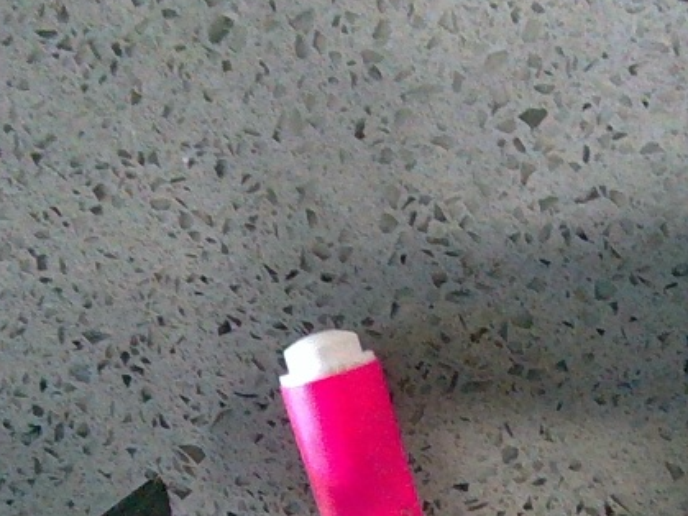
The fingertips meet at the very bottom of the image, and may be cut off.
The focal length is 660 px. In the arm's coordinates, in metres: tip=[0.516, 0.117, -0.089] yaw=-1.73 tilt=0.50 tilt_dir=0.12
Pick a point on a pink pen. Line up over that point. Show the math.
Pink pen: pixel (335, 393)
Spot straight below the gripper: (426, 503)
Offset right in the image ≈ -0.012 m
Offset up in the image ≈ 0.017 m
Image right, in the arm's axes = (cos(yaw), sin(yaw)) = (cos(-1.73), sin(-1.73)) = (-0.159, -0.987)
Image up, in the arm's axes = (-sin(yaw), cos(yaw)) = (0.987, -0.159)
Move = offset right · image right + offset up · image up = -0.012 · (-0.159, -0.987) + 0.017 · (0.987, -0.159) = (0.019, 0.009) m
New position = tip + move = (0.516, 0.117) + (0.019, 0.009) = (0.535, 0.126) m
Length of the move = √(0.019² + 0.009²) = 0.021 m
Already lined up (within 0.02 m)? 0.021 ≥ 0.02, so no
